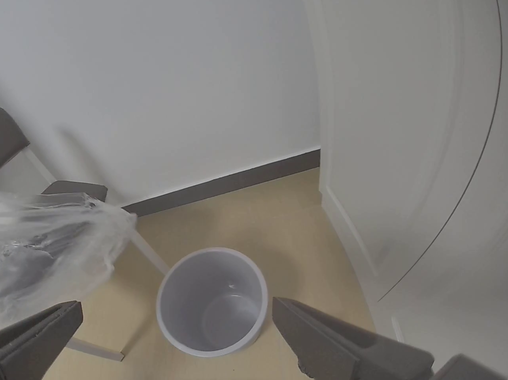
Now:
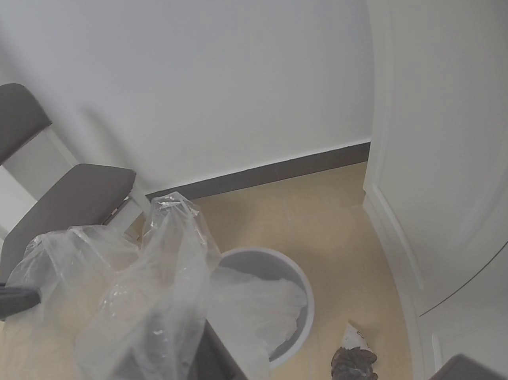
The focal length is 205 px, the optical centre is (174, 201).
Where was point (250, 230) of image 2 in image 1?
[218, 235]
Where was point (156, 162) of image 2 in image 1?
[128, 176]
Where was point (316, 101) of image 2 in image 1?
[271, 114]
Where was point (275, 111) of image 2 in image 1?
[234, 126]
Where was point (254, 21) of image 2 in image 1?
[211, 45]
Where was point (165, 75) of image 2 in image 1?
[133, 98]
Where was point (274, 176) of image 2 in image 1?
[239, 184]
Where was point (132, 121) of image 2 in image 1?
[104, 140]
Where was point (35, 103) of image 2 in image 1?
[15, 125]
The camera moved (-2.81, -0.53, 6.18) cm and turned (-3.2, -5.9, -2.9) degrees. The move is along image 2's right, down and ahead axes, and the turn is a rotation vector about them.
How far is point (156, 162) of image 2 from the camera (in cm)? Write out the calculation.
Match in image 1: (128, 176)
Lens distortion: small
Without the rotation = (128, 176) rotated by (3.2, 5.9, 2.9) degrees = (151, 163)
Disparity in x = 151 - 156 = -5 px, too small to triangulate
Estimated depth ≈ 82.2 cm
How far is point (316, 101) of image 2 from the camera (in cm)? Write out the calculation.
Match in image 1: (271, 114)
Lens distortion: too large to triangulate
Estimated depth ≈ 52.7 cm
